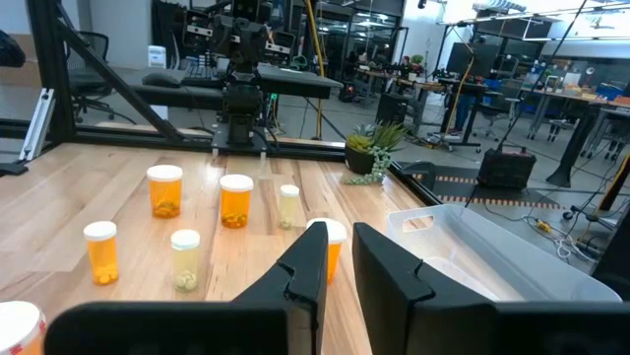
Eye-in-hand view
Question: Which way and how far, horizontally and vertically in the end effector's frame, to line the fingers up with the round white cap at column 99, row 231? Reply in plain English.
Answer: Aligning the claw with the round white cap at column 99, row 231 in the gripper's own frame takes 21.7 cm to the left and 9.7 cm down.

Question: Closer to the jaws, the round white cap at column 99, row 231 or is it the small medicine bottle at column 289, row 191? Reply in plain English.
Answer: The round white cap is the closer one.

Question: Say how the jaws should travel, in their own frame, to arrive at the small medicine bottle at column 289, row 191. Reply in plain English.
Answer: Move the gripper 4.5 cm to the left, 11.8 cm down and 32.3 cm forward.

